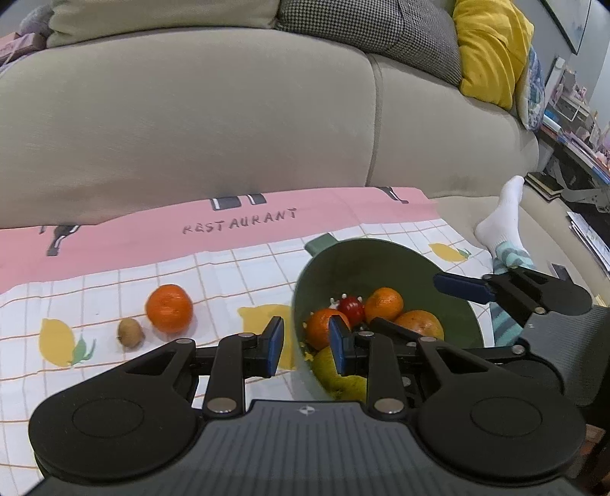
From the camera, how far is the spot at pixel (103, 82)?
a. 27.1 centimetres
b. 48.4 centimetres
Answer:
a
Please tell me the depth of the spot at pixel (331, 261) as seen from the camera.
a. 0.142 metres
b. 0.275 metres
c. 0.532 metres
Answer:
b
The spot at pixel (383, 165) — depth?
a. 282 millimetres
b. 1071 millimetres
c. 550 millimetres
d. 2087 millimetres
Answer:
c
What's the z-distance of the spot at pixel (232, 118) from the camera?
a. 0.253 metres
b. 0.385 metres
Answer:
b
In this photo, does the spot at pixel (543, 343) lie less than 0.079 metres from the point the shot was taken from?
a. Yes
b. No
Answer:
b
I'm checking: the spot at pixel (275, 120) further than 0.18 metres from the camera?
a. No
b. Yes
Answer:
b
